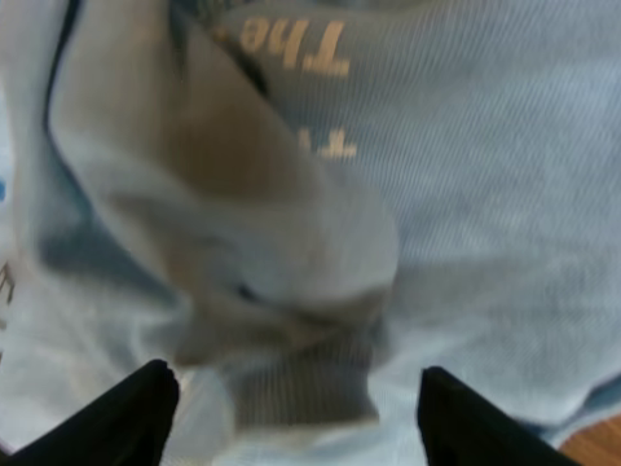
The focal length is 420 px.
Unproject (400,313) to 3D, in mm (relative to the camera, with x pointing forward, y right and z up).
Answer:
(140, 30, -27)

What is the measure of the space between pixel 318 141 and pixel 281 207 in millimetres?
22

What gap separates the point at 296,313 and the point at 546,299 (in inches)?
3.27

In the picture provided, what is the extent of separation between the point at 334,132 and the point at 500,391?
0.361 ft

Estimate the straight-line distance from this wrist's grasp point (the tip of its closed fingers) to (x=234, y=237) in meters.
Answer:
0.05

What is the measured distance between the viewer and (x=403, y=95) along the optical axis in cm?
11.5

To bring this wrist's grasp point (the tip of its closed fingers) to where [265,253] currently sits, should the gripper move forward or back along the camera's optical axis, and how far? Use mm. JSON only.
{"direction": "forward", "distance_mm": 30}

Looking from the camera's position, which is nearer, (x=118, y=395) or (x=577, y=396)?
(x=118, y=395)

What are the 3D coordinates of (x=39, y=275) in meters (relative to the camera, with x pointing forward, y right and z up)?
(0.128, -0.085, -0.013)

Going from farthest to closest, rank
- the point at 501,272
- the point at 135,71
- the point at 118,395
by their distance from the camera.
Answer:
the point at 501,272 > the point at 135,71 > the point at 118,395

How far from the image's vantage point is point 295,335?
0.433 feet

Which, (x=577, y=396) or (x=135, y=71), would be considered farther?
(x=577, y=396)

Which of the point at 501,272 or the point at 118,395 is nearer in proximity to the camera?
the point at 118,395

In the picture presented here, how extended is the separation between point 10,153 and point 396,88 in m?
0.12

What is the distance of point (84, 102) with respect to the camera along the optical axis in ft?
0.38

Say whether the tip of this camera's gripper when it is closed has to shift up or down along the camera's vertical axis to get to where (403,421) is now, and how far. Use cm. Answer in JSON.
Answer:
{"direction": "down", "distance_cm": 3.2}

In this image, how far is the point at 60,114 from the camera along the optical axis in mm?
117

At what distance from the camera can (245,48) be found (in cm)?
11.7

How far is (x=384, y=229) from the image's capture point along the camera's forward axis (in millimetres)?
129

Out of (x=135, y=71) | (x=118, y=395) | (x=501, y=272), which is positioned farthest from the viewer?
(x=501, y=272)

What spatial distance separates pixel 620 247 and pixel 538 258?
25 millimetres

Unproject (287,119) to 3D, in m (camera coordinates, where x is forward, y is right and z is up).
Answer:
(0.119, -0.007, 0.032)

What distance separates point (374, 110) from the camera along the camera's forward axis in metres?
0.12

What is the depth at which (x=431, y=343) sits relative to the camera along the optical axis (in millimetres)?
144

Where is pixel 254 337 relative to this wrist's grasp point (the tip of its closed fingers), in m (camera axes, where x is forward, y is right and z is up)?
(0.036, -0.014, 0.001)

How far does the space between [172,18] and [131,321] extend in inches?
3.57

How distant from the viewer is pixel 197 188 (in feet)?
0.39
